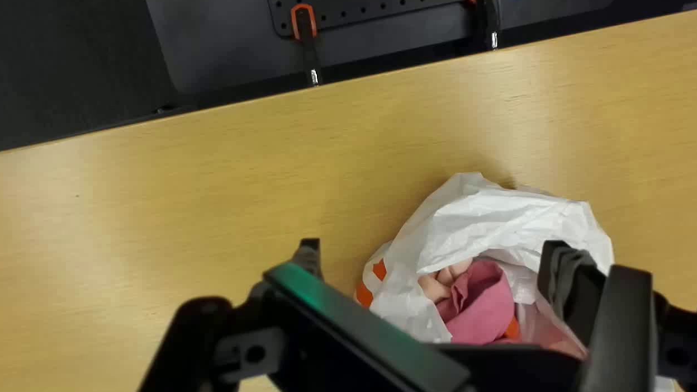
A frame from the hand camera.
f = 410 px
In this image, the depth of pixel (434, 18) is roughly fifty-four centimetres.
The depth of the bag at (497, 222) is thirty-seven centimetres.
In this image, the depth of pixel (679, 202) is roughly forty-eight centimetres.
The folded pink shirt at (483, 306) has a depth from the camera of forty-three centimetres.
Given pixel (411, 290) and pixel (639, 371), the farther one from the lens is pixel (411, 290).
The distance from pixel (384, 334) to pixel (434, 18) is fifty-four centimetres.
